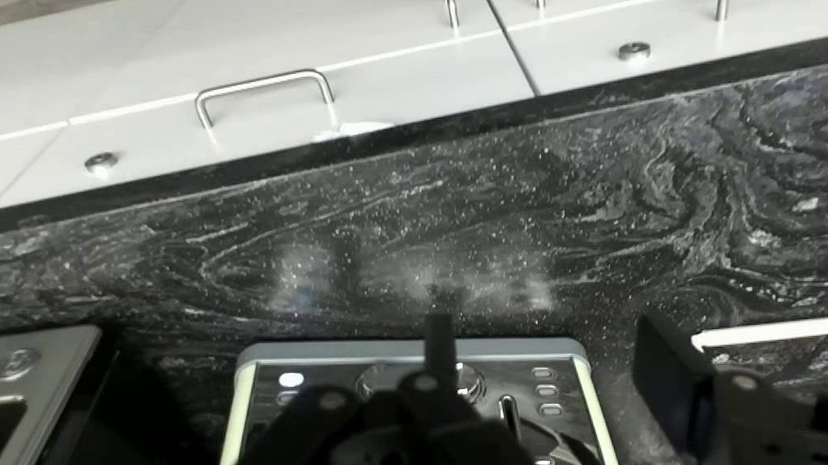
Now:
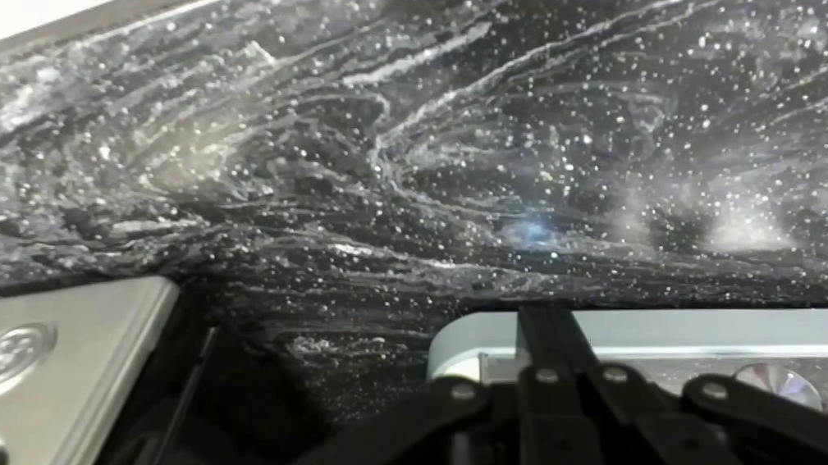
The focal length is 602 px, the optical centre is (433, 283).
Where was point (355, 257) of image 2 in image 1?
[195, 315]
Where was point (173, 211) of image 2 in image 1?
[99, 292]
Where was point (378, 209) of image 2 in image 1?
[206, 293]
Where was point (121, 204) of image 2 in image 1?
[71, 289]
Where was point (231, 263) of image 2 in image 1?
[128, 318]
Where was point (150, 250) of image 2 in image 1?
[84, 311]
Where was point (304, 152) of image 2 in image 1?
[168, 267]
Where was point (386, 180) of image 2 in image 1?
[209, 280]
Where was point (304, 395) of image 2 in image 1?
[170, 391]
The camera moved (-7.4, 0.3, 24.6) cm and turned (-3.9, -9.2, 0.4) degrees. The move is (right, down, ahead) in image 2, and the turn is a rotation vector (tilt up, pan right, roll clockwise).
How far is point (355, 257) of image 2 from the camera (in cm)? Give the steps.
In image 1: (195, 315)
Lens distortion: small
Without the rotation = (195, 315) rotated by (3.9, 9.2, -0.4) degrees = (301, 275)
Disparity in x = 301 − 355 = -54 px
Pixels from centre = 301 − 433 = -132 px
Depth = (focal length × move right − pixels from centre × move ahead) / disparity = (602 × (-7.4) − (-132) × 24.6) / (-54) = (-4454.8 − (-3247.2)) / (-54) = -1207.6 / (-54) = 22.4 cm
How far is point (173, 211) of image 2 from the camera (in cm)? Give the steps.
In image 1: (99, 292)
Lens distortion: small
Without the rotation = (99, 292) rotated by (3.9, 9.2, -0.4) degrees = (216, 254)
Disparity in x = 216 − 173 = 43 px
Pixels from centre = 216 − 433 = -217 px
Depth = (focal length × move right − pixels from centre × move ahead) / disparity = (602 × (-7.4) − (-217) × 24.6) / 43 = (-4454.8 − (-5338.2)) / 43 = 883.4 / 43 = 20.5 cm
